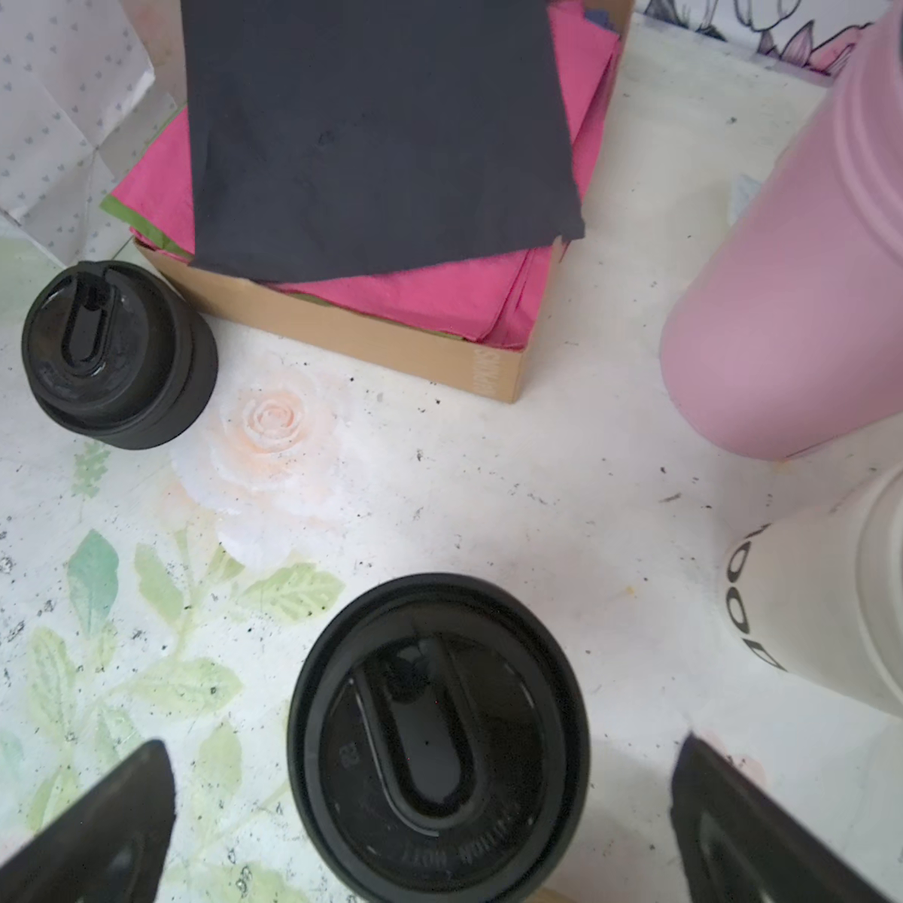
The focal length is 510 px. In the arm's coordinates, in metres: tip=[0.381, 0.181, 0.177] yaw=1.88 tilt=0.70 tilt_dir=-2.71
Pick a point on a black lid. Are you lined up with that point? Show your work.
Black lid: at (438, 716)
Spot straight below the gripper: (440, 712)
Gap right in the picture ≈ 0.000 m
Gap up in the picture ≈ -0.001 m
Picture right, in the arm's axes = (cos(yaw), sin(yaw)) = (cos(1.88), sin(1.88)) = (-0.304, 0.953)
Picture up, in the arm's axes = (-sin(yaw), cos(yaw)) = (-0.953, -0.304)
Move = gap right · picture right + gap up · picture up = 0.000 · (-0.304, 0.953) + (-0.001) · (-0.953, -0.304) = (0.001, 0.000) m
Target = tip + move = (0.381, 0.181) + (0.001, 0.000) = (0.382, 0.181) m
Length of the move = √(0.001² + 0.000²) = 0.001 m
Lined up (within 0.02 m)? 0.001 < 0.02, so yes
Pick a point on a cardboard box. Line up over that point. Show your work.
Cardboard box: at (443, 359)
Spot straight below the gripper: (440, 712)
Gap right in the picture ≈ -0.005 m
Gap up in the picture ≈ 0.136 m
Picture right, in the arm's axes = (cos(yaw), sin(yaw)) = (cos(1.88), sin(1.88)) = (-0.304, 0.953)
Picture up, in the arm's axes = (-sin(yaw), cos(yaw)) = (-0.953, -0.304)
Move = gap right · picture right + gap up · picture up = -0.005 · (-0.304, 0.953) + 0.136 · (-0.953, -0.304) = (-0.128, -0.046) m
Target = tip + move = (0.381, 0.181) + (-0.128, -0.046) = (0.253, 0.135) m
Length of the move = √((-0.128)² + (-0.046)²) = 0.136 m
Lined up to begin with (within 0.02 m)? 0.136 ≥ 0.02, so no
